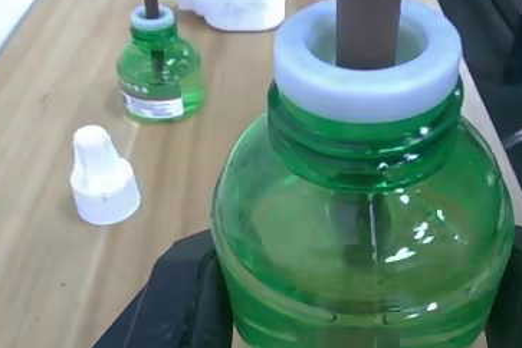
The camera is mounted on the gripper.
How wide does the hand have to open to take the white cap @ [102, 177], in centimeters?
Probably around 2.5 centimeters.
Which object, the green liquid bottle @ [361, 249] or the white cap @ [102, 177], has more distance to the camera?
The white cap is further.
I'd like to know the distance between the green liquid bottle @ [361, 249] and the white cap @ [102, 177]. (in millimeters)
About 184 millimeters, straight-line.
